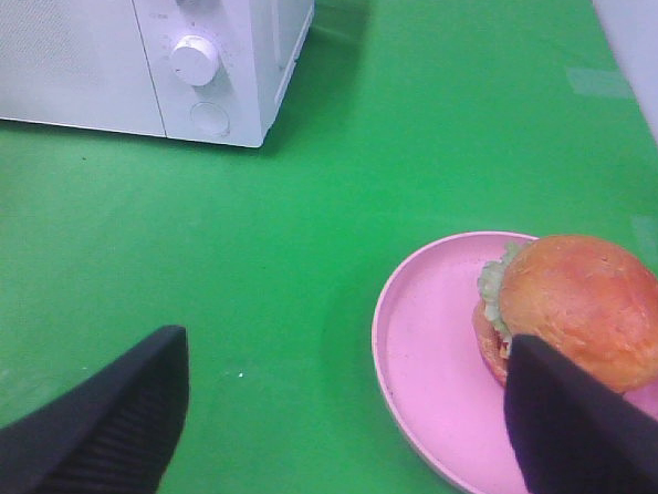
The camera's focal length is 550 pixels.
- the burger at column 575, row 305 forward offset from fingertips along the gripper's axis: 17.3 centimetres.
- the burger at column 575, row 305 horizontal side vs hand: Right.
